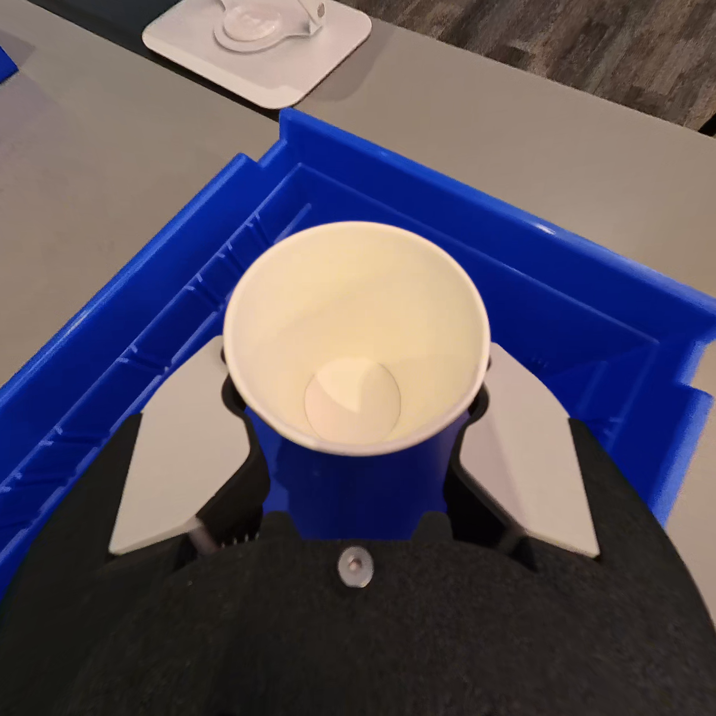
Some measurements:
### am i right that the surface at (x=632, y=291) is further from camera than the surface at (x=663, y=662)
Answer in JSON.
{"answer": true}

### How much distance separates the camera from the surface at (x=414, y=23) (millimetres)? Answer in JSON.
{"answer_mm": 1462}

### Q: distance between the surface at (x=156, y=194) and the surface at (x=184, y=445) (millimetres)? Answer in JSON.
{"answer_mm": 301}

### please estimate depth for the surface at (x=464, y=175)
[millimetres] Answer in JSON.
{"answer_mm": 260}

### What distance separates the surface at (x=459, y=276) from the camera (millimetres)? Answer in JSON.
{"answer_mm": 104}

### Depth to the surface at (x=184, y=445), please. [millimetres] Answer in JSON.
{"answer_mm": 73}

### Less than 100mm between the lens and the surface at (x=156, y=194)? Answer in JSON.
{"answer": false}

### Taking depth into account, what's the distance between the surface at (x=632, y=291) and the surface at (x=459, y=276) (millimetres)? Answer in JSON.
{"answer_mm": 76}

